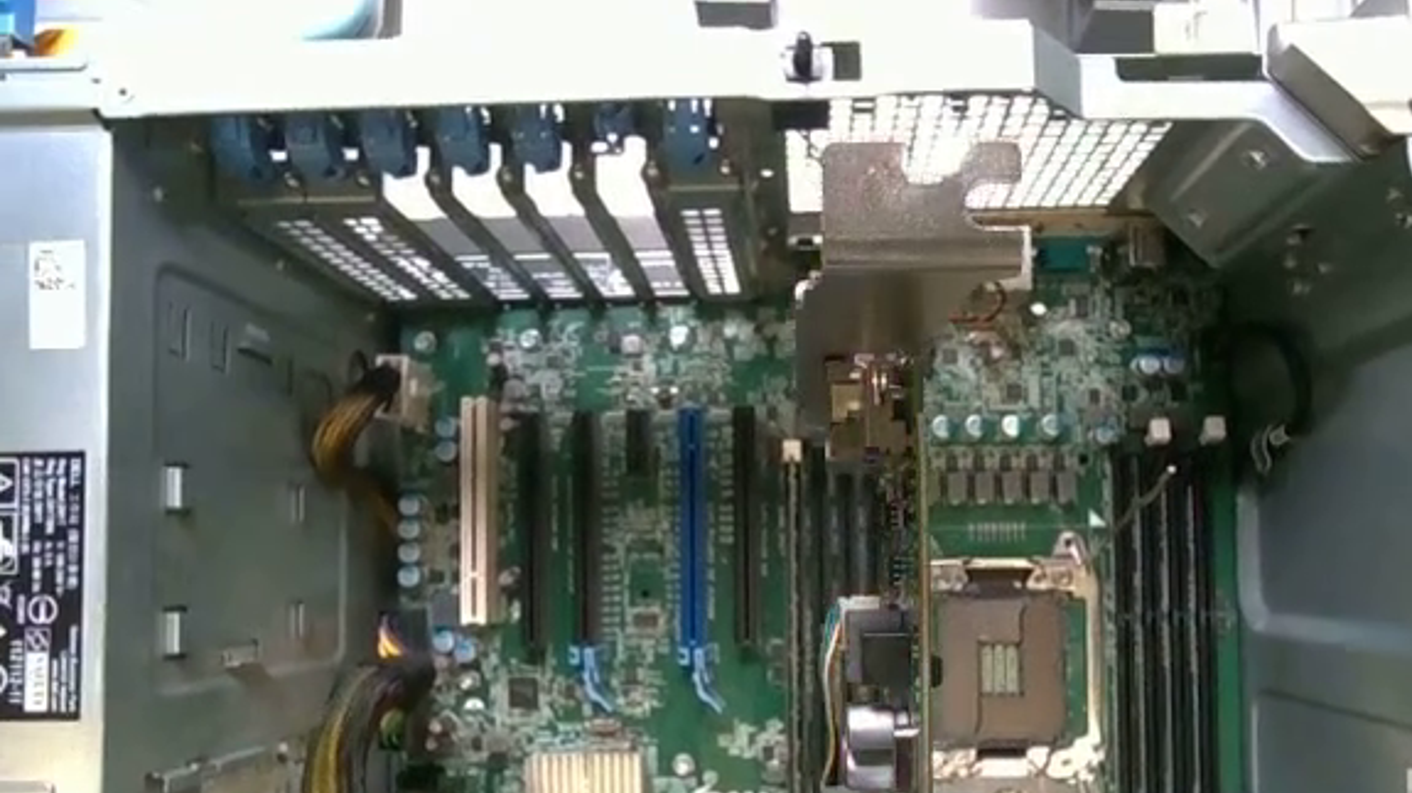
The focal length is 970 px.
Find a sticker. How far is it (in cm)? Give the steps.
Position in the image: (40, 482)
Edge pixels: (42, 455), (42, 718)
Apparent size = 718 − 455 = 263 px
Real size ≈ 6.3 cm
Distance = focal length × real size ÷ apparent size = 970 × 6.3 ÷ 263 = 23.2 cm
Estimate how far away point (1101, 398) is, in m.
0.372
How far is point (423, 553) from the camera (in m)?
0.374
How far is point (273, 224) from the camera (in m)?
0.286
